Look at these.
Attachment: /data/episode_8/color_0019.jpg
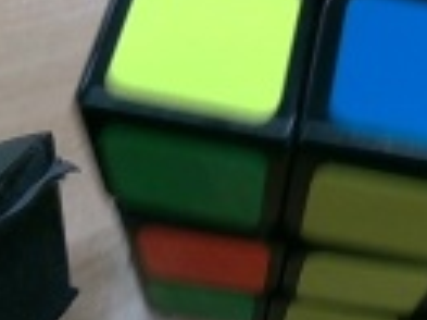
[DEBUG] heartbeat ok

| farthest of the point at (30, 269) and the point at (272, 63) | the point at (30, 269) |
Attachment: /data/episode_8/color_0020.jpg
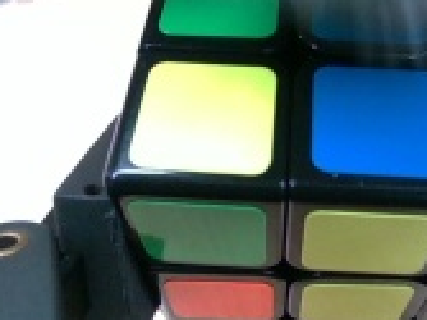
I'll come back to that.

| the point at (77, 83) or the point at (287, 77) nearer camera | the point at (287, 77) |
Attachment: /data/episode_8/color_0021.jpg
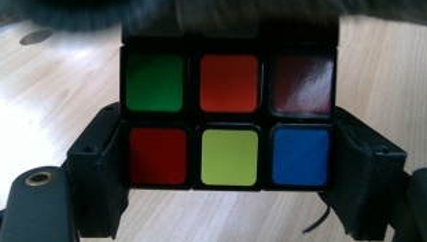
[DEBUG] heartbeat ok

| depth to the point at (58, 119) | 0.27 m |
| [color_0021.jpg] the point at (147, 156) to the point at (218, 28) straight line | 0.04 m |
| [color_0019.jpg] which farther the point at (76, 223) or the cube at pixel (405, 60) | the point at (76, 223) |
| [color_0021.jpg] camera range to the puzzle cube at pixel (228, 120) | 0.09 m |
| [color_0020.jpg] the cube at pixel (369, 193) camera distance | 0.07 m |
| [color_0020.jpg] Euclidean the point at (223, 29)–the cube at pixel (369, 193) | 0.03 m |
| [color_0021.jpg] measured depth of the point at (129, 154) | 0.09 m |
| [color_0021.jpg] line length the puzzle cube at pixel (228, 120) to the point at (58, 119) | 0.23 m |
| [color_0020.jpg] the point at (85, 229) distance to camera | 0.08 m |
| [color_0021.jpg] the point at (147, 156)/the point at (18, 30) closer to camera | the point at (147, 156) |
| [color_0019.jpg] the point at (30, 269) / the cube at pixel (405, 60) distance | 0.05 m |
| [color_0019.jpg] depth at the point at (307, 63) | 0.06 m |
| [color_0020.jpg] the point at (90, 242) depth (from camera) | 0.08 m |
